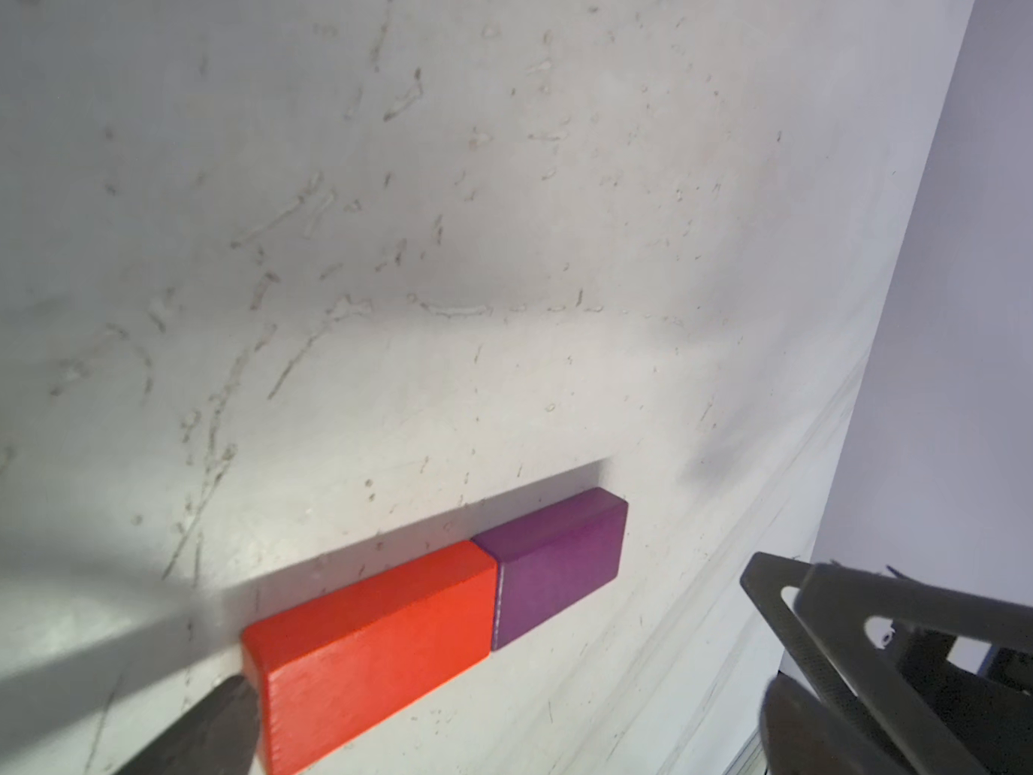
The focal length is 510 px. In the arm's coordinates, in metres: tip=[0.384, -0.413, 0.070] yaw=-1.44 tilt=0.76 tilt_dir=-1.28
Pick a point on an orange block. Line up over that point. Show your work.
Orange block: pixel (343, 658)
Going straight down, the gripper lands at: (416, 611)
Offset right in the image ~ -0.018 m
Offset up in the image ~ -0.001 m
Image right, in the arm's axes = (cos(yaw), sin(yaw)) = (cos(-1.44), sin(-1.44)) = (0.130, -0.991)
Image up, in the arm's axes = (-sin(yaw), cos(yaw)) = (0.991, 0.130)
Move = offset right * image right + offset up * image up = -0.018 * (0.130, -0.991) + (-0.001) * (0.991, 0.130) = (-0.003, 0.018) m
Goal = tip + move = (0.384, -0.413) + (-0.003, 0.018) = (0.381, -0.395) m
Distance to move = sqrt((-0.003)**2 + 0.018**2) = 0.018 m
Lined up already (within 0.02 m)? 0.018 < 0.02, so yes
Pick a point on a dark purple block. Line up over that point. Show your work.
Dark purple block: pixel (559, 548)
Going straight down, the gripper lands at: (416, 611)
Offset right in the image ~ 0.050 m
Offset up in the image ~ -0.007 m, ignoring height (the point only appears above the landing spot because of the viewpoint)
Image right, in the arm's axes = (cos(yaw), sin(yaw)) = (cos(-1.44), sin(-1.44)) = (0.130, -0.991)
Image up, in the arm's axes = (-sin(yaw), cos(yaw)) = (0.991, 0.130)
Move = offset right * image right + offset up * image up = 0.050 * (0.130, -0.991) + (-0.007) * (0.991, 0.130) = (0.000, -0.050) m
Goal = tip + move = (0.384, -0.413) + (0.000, -0.050) = (0.384, -0.463) m
Distance to move = sqrt(0.000**2 + (-0.050)**2) = 0.050 m
Lined up already (within 0.02 m)? 0.050 >= 0.02, so no
